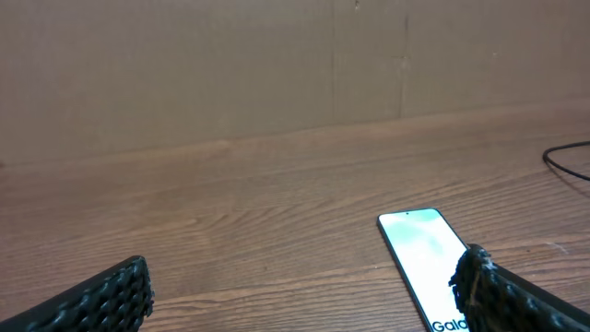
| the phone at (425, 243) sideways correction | right: 5 inches |
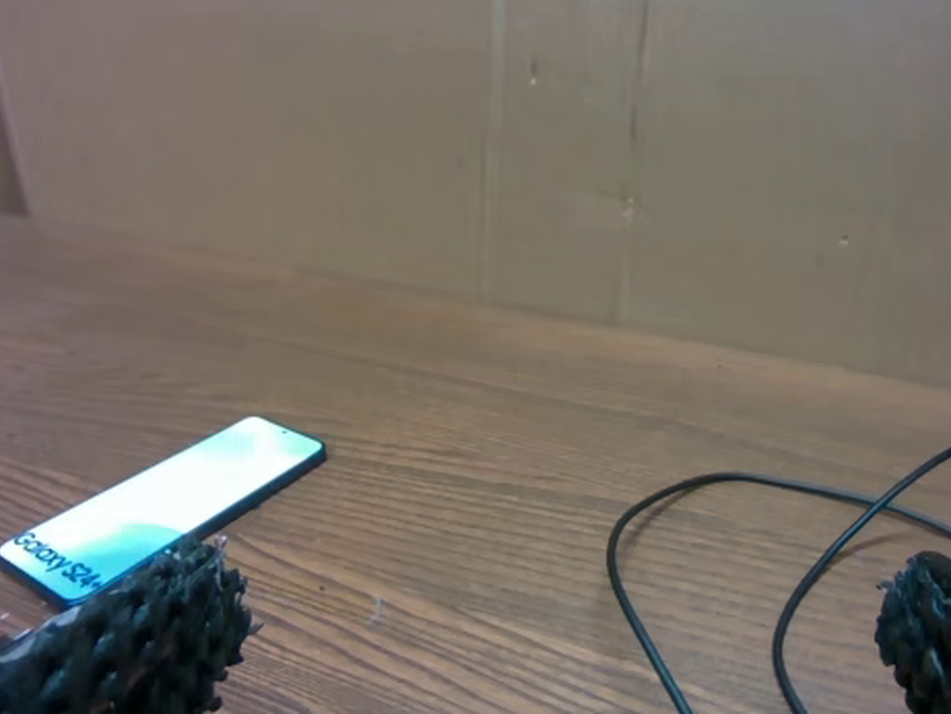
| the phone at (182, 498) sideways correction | left: 9 inches |
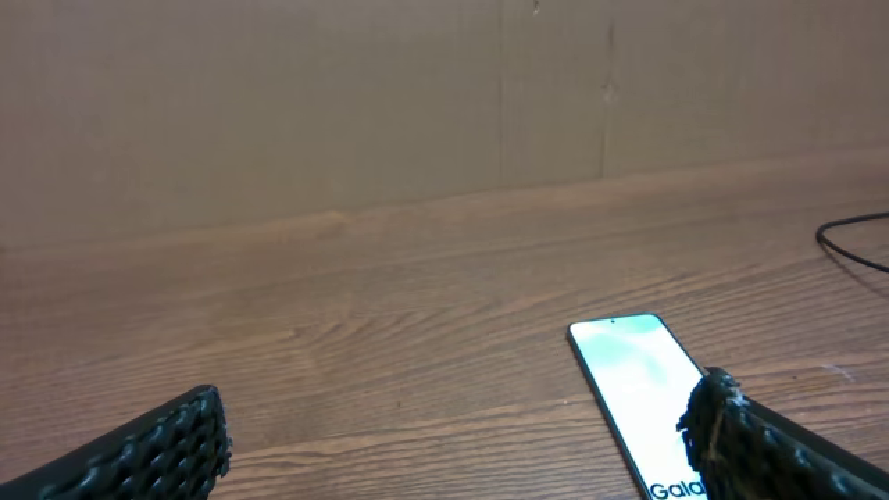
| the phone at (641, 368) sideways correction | right: 5 inches |
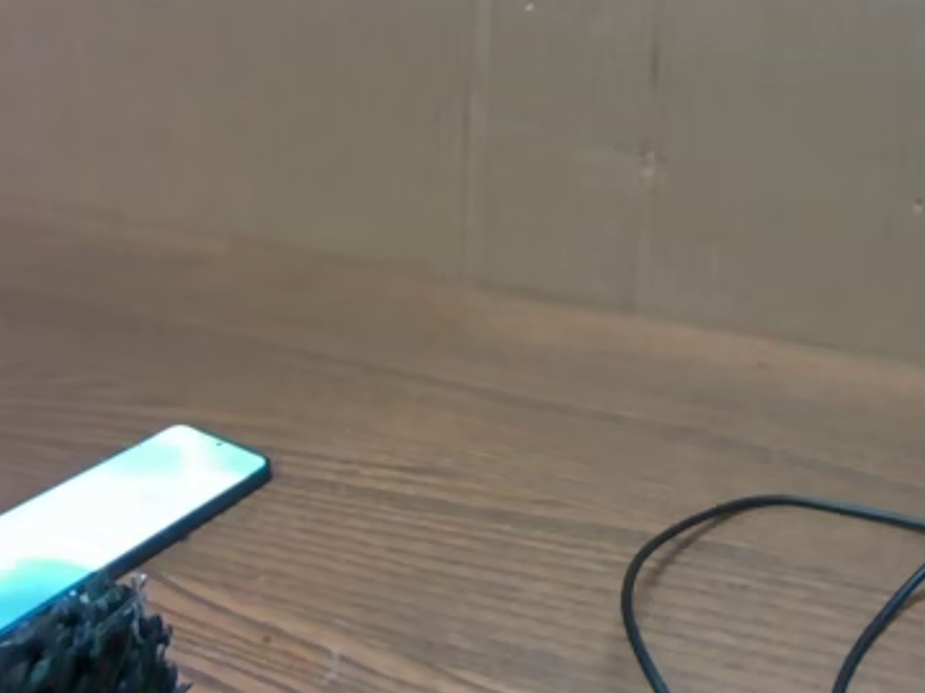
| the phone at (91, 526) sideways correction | left: 9 inches |
